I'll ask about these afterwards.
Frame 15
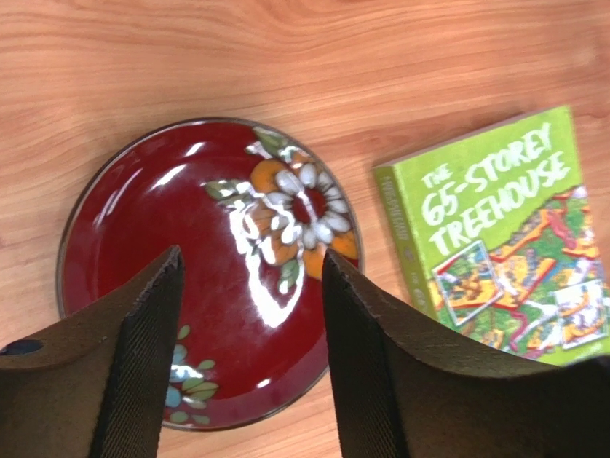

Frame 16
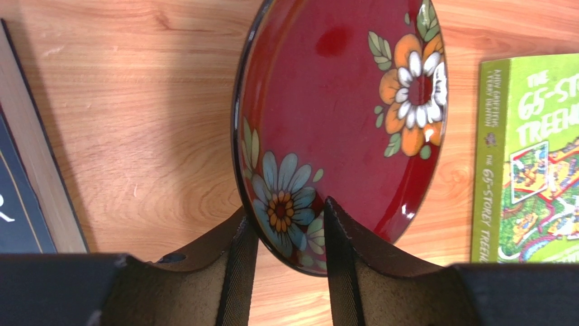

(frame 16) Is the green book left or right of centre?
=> right
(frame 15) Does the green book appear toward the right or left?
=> right
